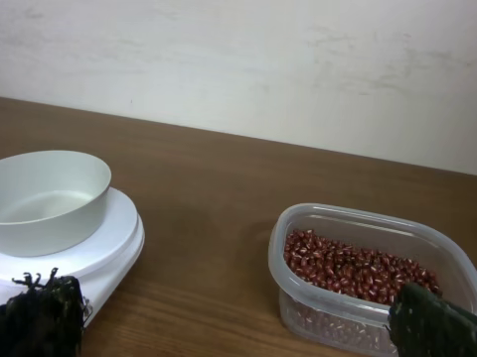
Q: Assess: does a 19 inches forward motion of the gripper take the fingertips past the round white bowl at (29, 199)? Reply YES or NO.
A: YES
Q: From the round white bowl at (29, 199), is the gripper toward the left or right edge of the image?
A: right
